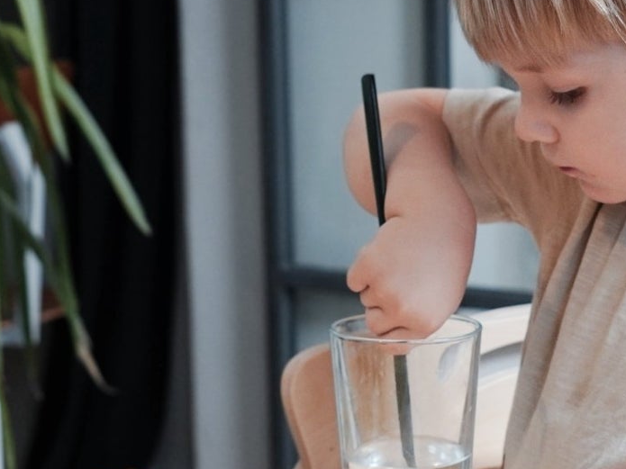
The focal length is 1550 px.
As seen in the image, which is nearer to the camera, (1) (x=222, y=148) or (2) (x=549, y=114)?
(2) (x=549, y=114)

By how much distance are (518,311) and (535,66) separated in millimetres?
361

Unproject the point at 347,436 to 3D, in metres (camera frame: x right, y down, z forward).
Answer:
(0.02, 0.13, 0.98)

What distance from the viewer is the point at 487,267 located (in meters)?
2.74

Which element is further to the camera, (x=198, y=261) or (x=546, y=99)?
(x=198, y=261)

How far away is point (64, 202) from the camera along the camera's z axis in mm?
3563

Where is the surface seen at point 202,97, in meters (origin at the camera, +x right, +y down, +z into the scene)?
(-0.21, -0.26, 3.08)

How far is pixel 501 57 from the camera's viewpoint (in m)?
0.98

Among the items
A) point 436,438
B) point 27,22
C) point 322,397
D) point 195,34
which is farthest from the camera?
point 195,34

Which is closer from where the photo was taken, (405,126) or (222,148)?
(405,126)

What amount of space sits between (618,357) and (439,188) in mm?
194

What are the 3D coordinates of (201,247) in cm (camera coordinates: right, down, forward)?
(-22, 3, 312)

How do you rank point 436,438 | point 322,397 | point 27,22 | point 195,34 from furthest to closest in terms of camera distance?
point 195,34 > point 27,22 > point 322,397 > point 436,438

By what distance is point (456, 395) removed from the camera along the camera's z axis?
3.14 ft

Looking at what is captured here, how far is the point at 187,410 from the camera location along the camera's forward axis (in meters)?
3.37

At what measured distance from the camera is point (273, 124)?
294cm

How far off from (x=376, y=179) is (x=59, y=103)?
2.29 m

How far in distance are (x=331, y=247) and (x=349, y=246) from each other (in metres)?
0.04

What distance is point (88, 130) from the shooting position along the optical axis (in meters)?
1.91

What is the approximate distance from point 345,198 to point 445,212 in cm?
182

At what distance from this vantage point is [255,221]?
310cm

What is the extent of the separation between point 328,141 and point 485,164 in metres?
1.75

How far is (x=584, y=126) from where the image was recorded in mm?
969
